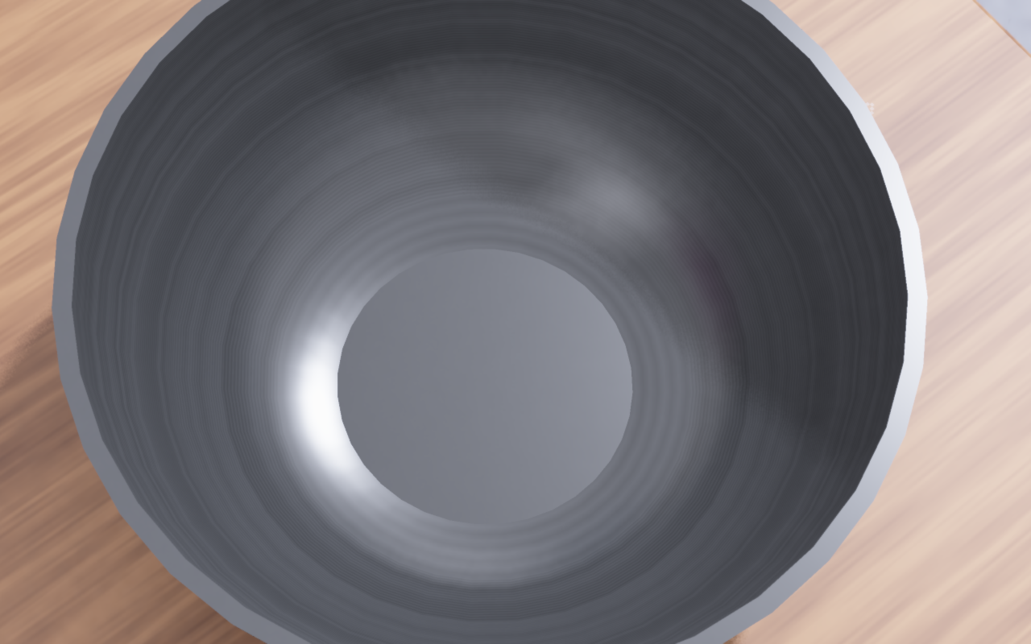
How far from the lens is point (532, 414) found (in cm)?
33.4

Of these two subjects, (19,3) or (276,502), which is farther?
(19,3)

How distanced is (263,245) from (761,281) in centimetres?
8.9

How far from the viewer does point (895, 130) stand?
1.197ft

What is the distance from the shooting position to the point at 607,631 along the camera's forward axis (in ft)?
0.988

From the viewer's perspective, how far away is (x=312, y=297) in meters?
0.340

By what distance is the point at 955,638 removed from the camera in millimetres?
326

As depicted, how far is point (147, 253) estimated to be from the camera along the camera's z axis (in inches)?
12.37

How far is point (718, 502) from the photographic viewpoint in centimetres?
31.9

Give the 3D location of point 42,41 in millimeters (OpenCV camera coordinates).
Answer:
(-92, -55, 365)

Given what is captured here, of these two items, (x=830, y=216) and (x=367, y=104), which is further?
(x=367, y=104)

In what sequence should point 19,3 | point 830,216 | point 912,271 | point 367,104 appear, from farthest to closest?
point 19,3 → point 367,104 → point 830,216 → point 912,271

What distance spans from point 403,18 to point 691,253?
0.067 metres

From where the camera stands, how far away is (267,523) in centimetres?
31.3

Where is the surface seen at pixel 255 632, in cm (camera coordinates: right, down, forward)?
(-3.7, 4.4, 26.7)

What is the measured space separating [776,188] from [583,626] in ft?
0.274

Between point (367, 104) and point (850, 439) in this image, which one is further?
point (367, 104)

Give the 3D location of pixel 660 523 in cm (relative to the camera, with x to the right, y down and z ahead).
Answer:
(2.5, 3.5, 32.2)

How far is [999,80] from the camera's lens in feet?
1.215

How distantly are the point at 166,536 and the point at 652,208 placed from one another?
116mm

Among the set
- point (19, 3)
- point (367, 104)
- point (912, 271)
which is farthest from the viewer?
point (19, 3)

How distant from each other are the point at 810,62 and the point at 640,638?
0.322 ft

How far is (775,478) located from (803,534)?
0.077 ft
